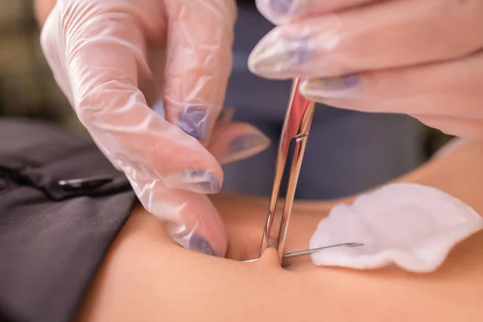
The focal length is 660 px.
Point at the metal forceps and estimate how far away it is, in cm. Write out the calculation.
Position in the image: (300, 136)
Edges: (281, 262), (299, 80)
Size in the image = sqrt((299 - 281)^2 + (262 - 80)^2) = 183 px
True size ≈ 5.5 cm
Depth = focal length * true size / size in the image = 660 * 5.5 / 183 = 19.8 cm
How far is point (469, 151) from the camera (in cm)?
25.4
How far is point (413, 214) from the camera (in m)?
0.210
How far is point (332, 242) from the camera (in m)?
0.210
